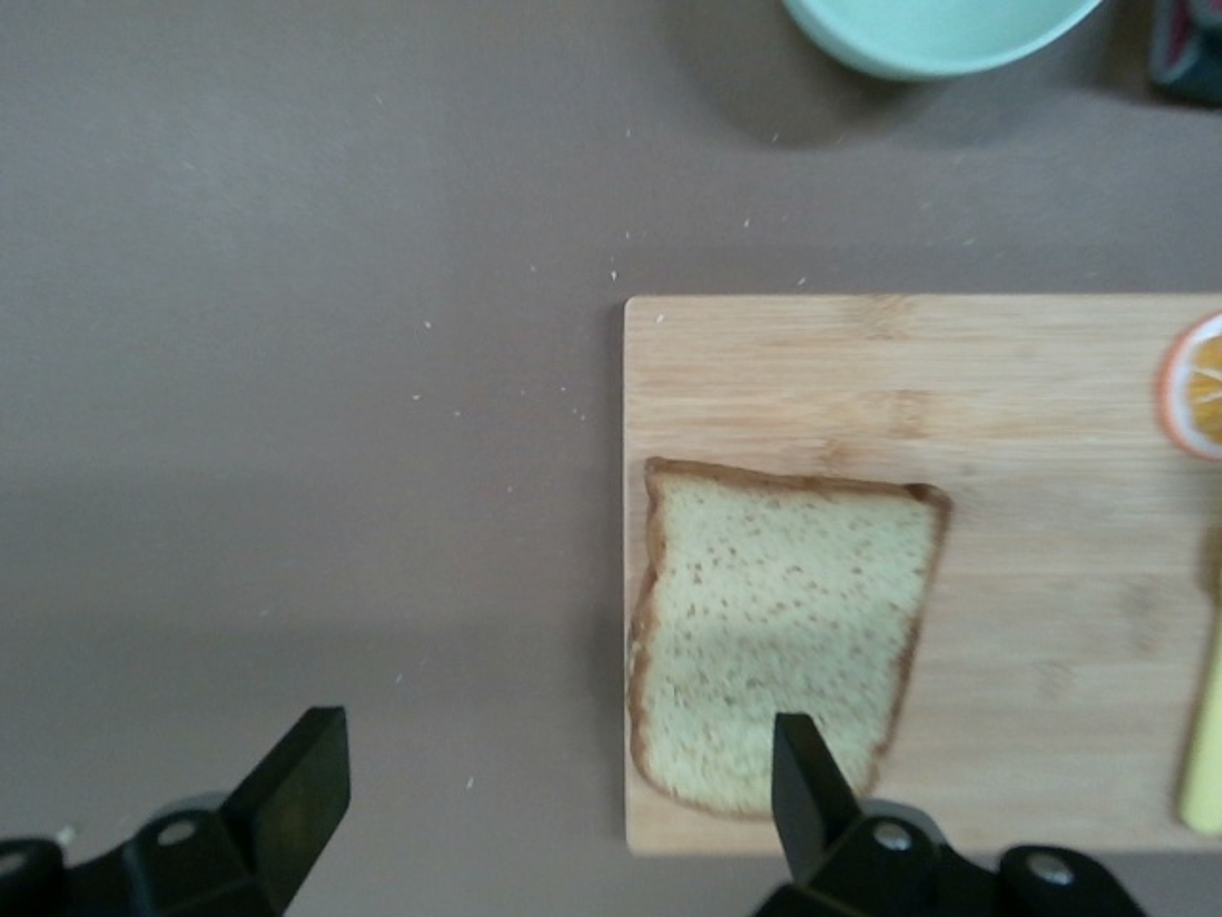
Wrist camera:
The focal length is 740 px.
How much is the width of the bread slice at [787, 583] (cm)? approx. 11.6cm
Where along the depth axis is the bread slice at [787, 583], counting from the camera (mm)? approx. 292mm
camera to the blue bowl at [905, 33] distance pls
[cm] approx. 25.3cm
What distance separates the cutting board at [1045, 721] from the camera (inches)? approx. 12.2in
